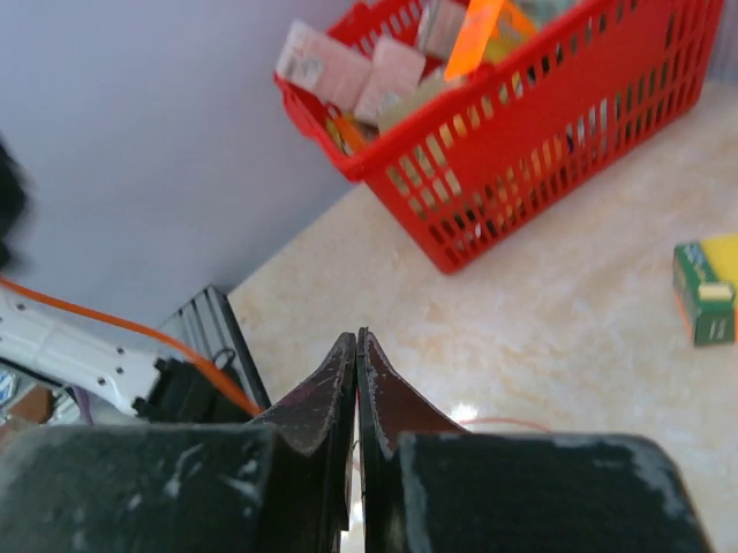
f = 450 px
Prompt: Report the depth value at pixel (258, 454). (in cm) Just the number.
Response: 3.2

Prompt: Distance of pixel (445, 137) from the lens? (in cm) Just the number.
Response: 42.8

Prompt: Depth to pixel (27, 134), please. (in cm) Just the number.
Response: 58.2

